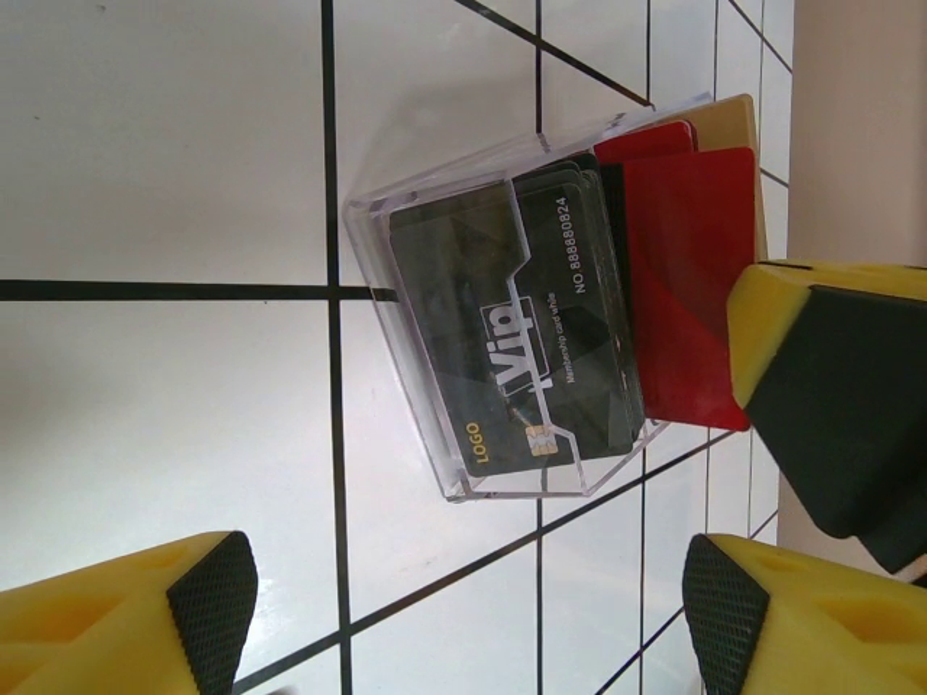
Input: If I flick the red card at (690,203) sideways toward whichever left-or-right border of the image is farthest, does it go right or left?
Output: Left
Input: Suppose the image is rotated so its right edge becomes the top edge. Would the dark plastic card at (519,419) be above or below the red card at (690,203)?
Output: Below
